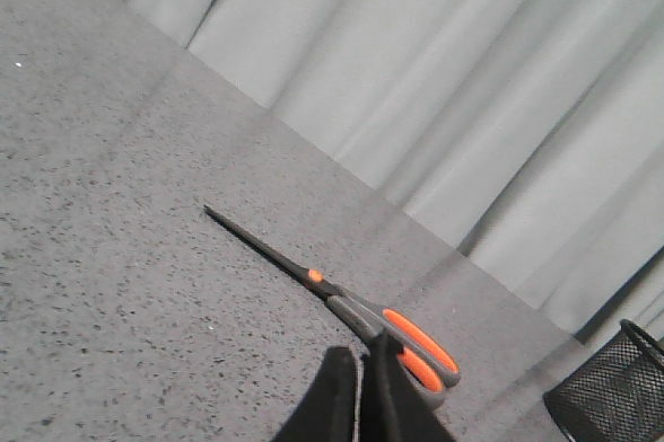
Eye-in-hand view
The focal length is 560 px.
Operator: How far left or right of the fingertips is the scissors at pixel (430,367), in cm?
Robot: About 5 cm right.
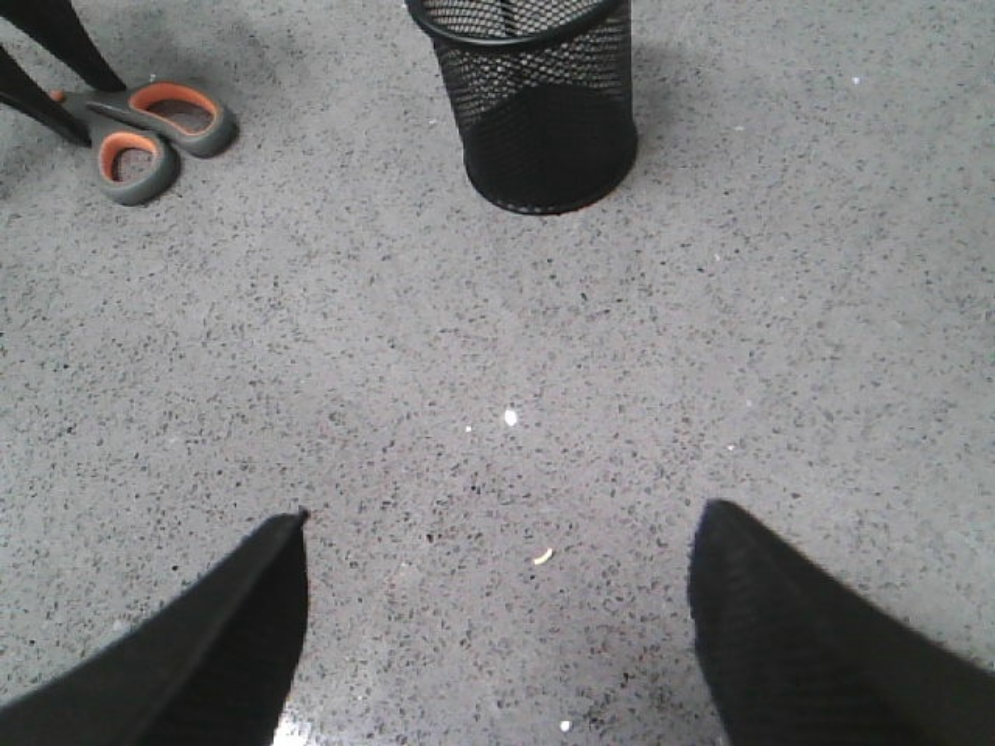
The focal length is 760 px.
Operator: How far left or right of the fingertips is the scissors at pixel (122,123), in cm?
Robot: About 20 cm left.
